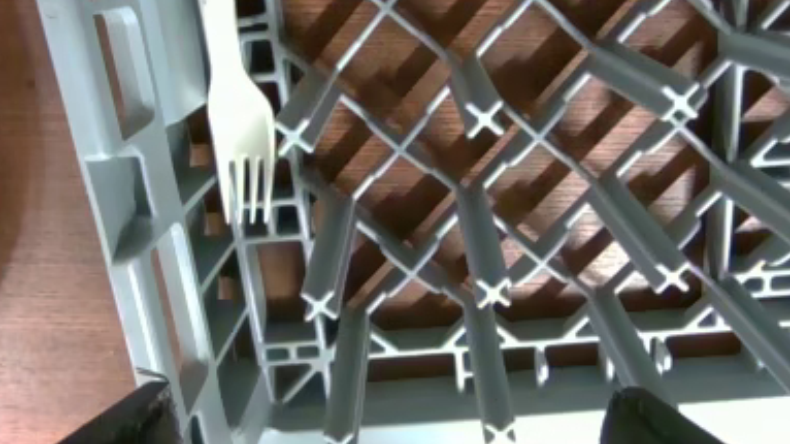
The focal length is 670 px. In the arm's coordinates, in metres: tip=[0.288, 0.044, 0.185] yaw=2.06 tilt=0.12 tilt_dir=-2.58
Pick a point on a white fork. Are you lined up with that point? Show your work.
White fork: pixel (219, 32)
Spot straight below the gripper: (398, 127)
Gap right in the picture ~ -0.065 m
Gap up in the picture ~ 0.038 m
Picture right, in the arm's axes = (cos(yaw), sin(yaw)) = (cos(2.06), sin(2.06)) = (-0.470, 0.883)
Picture up, in the arm's axes = (-sin(yaw), cos(yaw)) = (-0.883, -0.470)
Move = gap right * picture right + gap up * picture up = -0.065 * (-0.470, 0.883) + 0.038 * (-0.883, -0.470) = (-0.003, -0.075) m
Target = tip + move = (0.288, 0.044) + (-0.003, -0.075) = (0.285, -0.031) m
Length of the move = sqrt((-0.003)**2 + (-0.075)**2) = 0.075 m
Lined up (within 0.02 m)? 0.075 >= 0.02, so no
